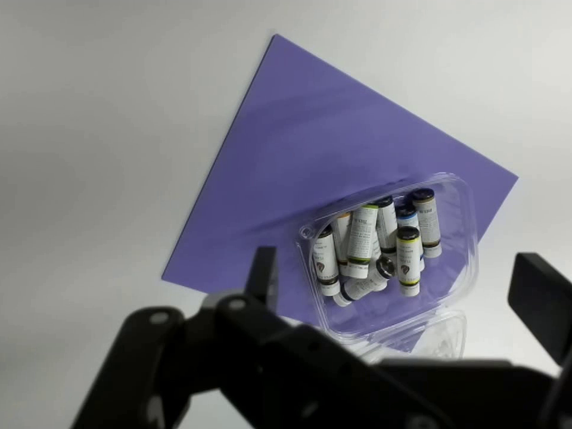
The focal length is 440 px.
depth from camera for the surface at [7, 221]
Estimated at 39.3 cm.

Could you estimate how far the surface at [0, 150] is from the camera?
37.1 cm.

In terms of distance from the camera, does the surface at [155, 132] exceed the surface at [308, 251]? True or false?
false

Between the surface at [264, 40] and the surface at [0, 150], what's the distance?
23.4 cm

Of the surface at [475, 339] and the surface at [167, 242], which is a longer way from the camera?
The surface at [475, 339] is further.

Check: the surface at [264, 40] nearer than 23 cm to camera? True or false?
false

